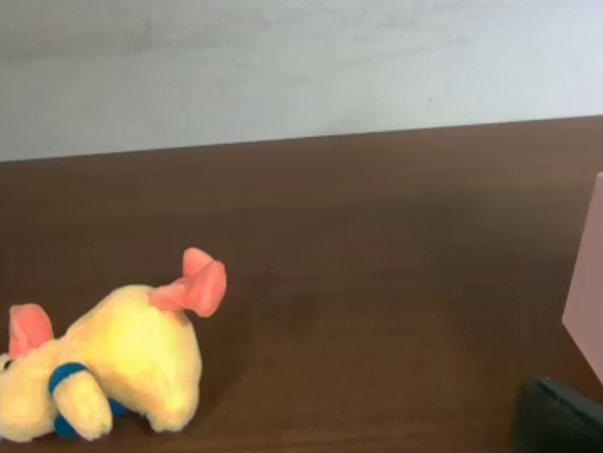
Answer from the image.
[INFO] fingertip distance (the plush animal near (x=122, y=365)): 205mm.
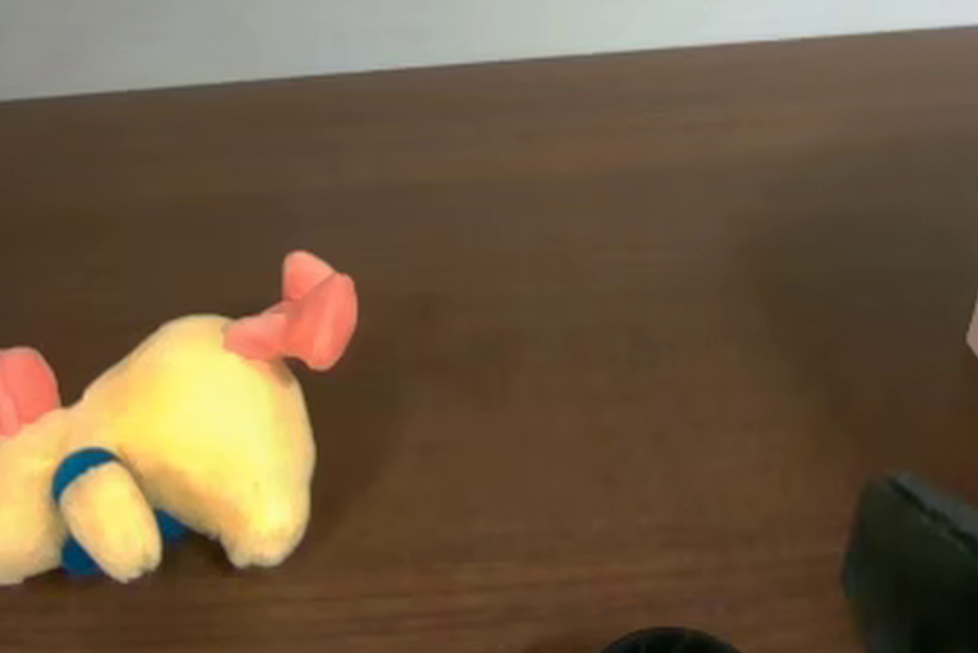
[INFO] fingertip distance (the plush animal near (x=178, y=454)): 210mm.
